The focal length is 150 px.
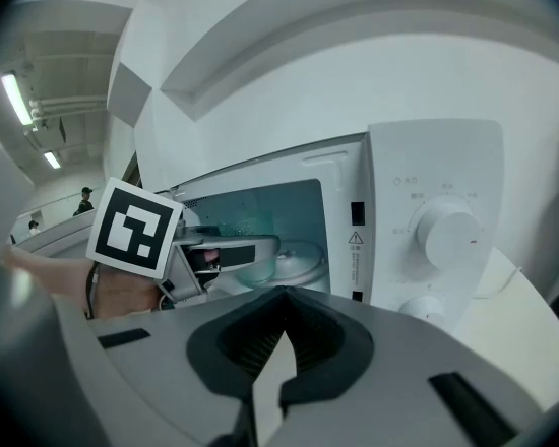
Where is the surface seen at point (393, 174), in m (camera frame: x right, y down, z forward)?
(0.067, -0.028, 0.074)

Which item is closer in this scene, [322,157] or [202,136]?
[322,157]

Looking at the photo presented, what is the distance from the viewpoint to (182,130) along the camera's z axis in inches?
20.81

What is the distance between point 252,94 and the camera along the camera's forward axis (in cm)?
39.7

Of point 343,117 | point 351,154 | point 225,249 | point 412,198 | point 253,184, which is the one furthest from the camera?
point 343,117

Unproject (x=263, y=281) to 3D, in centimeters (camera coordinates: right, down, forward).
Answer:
(-2.9, 10.5, 27.0)

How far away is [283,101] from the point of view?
0.363 meters

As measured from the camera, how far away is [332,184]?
0.411 ft

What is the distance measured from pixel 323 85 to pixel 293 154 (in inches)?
13.70

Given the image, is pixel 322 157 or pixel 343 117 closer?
pixel 322 157

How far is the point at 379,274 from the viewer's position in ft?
0.334

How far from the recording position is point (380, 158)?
0.244 feet

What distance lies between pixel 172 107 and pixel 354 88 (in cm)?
68.8

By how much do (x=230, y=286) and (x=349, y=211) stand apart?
0.939ft

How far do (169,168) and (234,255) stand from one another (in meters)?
0.581

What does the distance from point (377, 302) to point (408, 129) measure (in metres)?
0.134

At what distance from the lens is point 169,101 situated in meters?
0.453

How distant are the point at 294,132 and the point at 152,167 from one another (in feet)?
1.918

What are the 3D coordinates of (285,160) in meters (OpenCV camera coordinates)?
(0.005, -0.060, 0.138)

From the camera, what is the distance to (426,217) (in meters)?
0.070

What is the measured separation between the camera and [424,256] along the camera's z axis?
7.8 cm

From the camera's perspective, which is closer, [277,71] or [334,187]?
[334,187]

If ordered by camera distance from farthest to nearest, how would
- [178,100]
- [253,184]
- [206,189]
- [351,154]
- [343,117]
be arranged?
[178,100] → [343,117] → [206,189] → [253,184] → [351,154]
